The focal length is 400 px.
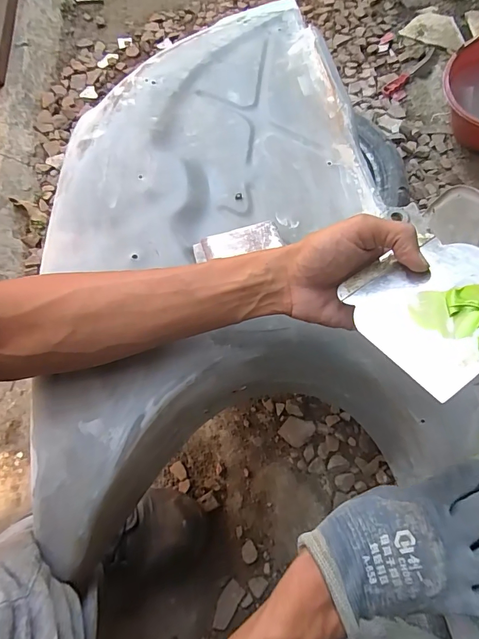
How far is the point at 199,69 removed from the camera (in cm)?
55.6

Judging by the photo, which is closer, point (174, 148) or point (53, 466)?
point (53, 466)

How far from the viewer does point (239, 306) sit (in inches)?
13.59

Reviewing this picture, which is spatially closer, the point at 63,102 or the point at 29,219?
the point at 29,219

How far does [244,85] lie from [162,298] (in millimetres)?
389

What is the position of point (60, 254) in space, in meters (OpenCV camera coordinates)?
(-0.184, -0.071, 0.425)

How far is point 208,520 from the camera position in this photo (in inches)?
28.16

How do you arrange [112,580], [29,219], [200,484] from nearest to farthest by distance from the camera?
1. [112,580]
2. [200,484]
3. [29,219]

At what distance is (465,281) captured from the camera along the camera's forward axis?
27.9 centimetres

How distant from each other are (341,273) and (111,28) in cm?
123.9

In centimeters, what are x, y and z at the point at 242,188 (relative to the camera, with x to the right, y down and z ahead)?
(0.5, -16.2, 46.8)

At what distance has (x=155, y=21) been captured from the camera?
1064mm

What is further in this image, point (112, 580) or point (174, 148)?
point (112, 580)

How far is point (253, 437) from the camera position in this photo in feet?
2.473

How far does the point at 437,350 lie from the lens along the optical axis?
0.255 meters

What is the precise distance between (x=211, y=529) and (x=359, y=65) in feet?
3.609

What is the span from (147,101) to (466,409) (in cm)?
53.4

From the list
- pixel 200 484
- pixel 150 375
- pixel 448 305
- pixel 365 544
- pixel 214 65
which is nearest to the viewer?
pixel 448 305

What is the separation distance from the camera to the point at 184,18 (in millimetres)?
1080

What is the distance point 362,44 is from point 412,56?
14.2 cm

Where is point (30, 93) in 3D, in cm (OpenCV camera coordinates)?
(-53.5, -59.0, 100.0)

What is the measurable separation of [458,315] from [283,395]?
0.522m

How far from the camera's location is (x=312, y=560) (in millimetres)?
347
